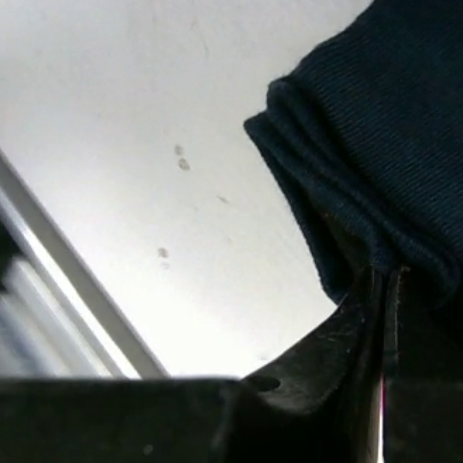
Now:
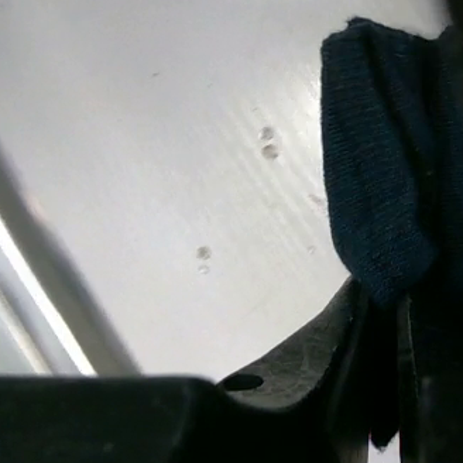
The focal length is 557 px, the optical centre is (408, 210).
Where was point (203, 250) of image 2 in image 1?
[161, 250]
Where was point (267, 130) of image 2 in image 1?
[178, 147]
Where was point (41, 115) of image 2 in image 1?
[44, 160]
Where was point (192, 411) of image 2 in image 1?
on the gripper
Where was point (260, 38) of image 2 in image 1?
[155, 73]
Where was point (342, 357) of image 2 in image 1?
on the gripper
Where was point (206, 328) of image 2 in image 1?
[179, 312]
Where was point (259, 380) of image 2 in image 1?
on the gripper
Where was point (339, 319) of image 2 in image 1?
on the gripper
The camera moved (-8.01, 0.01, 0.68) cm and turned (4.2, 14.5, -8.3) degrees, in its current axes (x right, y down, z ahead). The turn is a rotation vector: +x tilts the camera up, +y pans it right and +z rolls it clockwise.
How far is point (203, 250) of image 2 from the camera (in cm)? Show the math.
In image 1: (161, 250)
Lens distortion: small
Without the rotation = (161, 250) rotated by (-4.2, -14.5, 8.3) degrees = (-43, 248)
Parallax in x = -43 − 203 = -246 px
Pixels from centre = -43 − 408 = -451 px
Depth = (focal length × move right − pixels from centre × move ahead) ÷ parallax = (557 × (-8.01) − (-451) × 0.68) ÷ (-246) = (-4461.57 − (-306.68)) ÷ (-246) = -4154.89 ÷ (-246) = 16.9 cm
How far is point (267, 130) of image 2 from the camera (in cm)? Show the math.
In image 1: (178, 147)
Lens distortion: small
Without the rotation = (178, 147) rotated by (-4.2, -14.5, 8.3) degrees = (4, 133)
Parallax in x = 4 − 267 = -263 px
Pixels from centre = 4 − 408 = -404 px
Depth = (focal length × move right − pixels from centre × move ahead) ÷ parallax = (557 × (-8.01) − (-404) × 0.68) ÷ (-263) = (-4461.57 − (-274.72)) ÷ (-263) = -4186.85 ÷ (-263) = 15.9 cm
